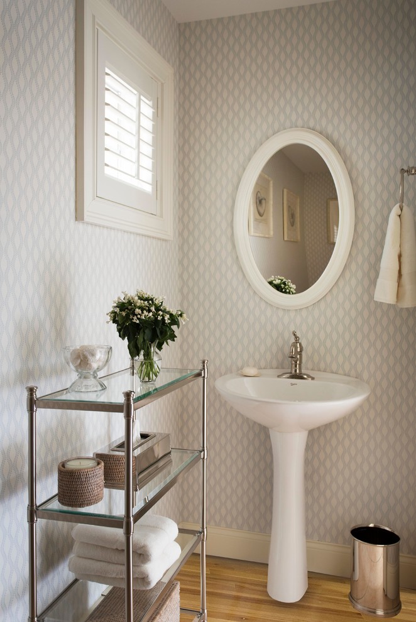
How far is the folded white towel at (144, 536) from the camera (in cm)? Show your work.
Opposite edges: (74, 541), (177, 526)
True size ≈ 31.3 cm
Apparent size = √((177 − 74)² + (541 − 526)²) = 104 px
Focal length ≈ 560 px
Distance = focal length × true size ÷ apparent size = 560 × 31.3 ÷ 104 = 168.5 cm
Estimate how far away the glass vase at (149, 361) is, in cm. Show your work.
Opposite edges: (148, 345), (148, 383)
True size ≈ 11.9 cm
Apparent size = 383 − 345 = 38 px
Distance = focal length × true size ÷ apparent size = 560 × 11.9 ÷ 38 = 175.4 cm
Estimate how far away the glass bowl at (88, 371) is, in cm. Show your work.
Opposite edges: (64, 353), (111, 353)
True size ≈ 13.5 cm
Apparent size = 111 − 64 = 47 px
Distance = focal length × true size ÷ apparent size = 560 × 13.5 ÷ 47 = 160.9 cm
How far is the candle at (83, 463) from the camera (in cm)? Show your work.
Opposite edges: (63, 465), (97, 461)
True size ≈ 9.7 cm
Apparent size = √((97 − 63)² + (465 − 461)²) = 34 px
Distance = focal length × true size ÷ apparent size = 560 × 9.7 ÷ 34 = 159.8 cm
